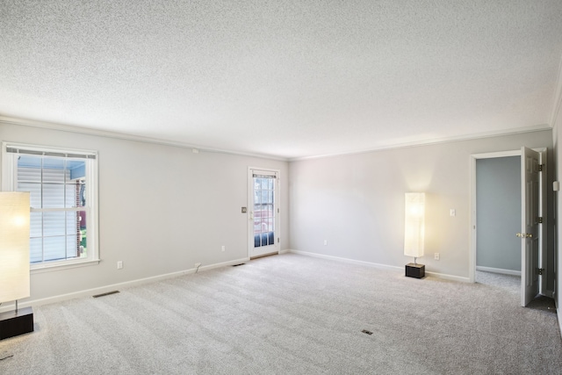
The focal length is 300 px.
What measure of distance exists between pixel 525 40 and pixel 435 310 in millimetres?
3060

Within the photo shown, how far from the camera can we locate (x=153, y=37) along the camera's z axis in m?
1.93

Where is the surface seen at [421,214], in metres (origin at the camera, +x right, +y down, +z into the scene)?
(2.47, 0.48, 5.26)

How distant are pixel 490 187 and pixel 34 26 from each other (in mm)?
6934

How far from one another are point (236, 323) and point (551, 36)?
3.63 metres

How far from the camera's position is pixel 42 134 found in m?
4.04

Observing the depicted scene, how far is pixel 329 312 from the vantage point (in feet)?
12.1

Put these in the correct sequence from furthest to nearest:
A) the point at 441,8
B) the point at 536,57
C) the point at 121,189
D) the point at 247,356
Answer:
the point at 121,189, the point at 247,356, the point at 536,57, the point at 441,8

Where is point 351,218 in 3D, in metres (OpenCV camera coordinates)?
(1.52, 0.66, 6.46)

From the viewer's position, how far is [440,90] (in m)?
2.92

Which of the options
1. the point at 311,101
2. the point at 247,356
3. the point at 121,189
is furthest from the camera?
the point at 121,189

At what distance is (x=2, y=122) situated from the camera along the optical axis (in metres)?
3.74

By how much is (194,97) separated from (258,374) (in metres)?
2.61

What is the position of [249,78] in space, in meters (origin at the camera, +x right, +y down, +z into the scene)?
(-0.27, -0.95, 2.62)

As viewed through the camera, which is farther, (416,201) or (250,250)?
(250,250)

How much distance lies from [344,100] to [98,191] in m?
3.76

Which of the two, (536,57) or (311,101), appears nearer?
(536,57)

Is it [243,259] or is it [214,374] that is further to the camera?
[243,259]

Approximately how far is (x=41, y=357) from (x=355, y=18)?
147 inches

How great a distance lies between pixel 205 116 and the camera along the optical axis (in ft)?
12.4

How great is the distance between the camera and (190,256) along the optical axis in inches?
222

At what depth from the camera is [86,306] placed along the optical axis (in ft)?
12.8

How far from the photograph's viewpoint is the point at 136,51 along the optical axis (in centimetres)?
211
